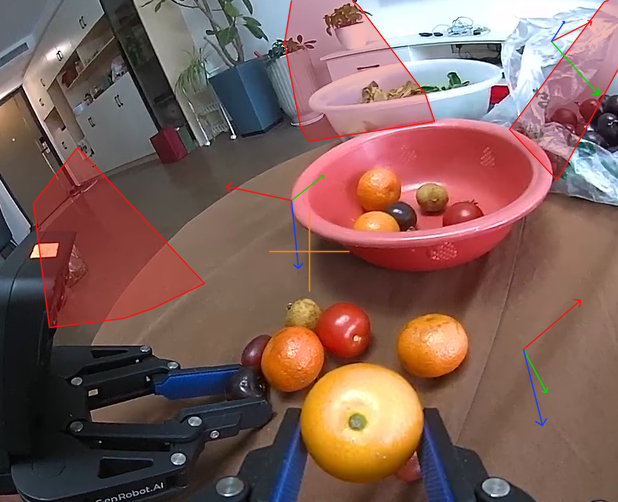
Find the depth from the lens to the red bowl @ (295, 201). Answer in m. Its depth is about 0.273 m.
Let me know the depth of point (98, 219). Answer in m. Looks like 2.731 m.
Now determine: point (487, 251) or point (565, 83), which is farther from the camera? point (565, 83)
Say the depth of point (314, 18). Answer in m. Point (314, 18) sits about 1.994 m away.
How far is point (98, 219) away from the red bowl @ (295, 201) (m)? I get 3.038 m.
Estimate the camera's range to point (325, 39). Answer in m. Looks like 2.060 m.
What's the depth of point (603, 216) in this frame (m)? Approximately 0.230 m.
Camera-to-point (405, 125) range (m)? About 0.333 m from the camera.
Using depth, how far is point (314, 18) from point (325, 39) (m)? Roughly 0.164 m in a straight line.
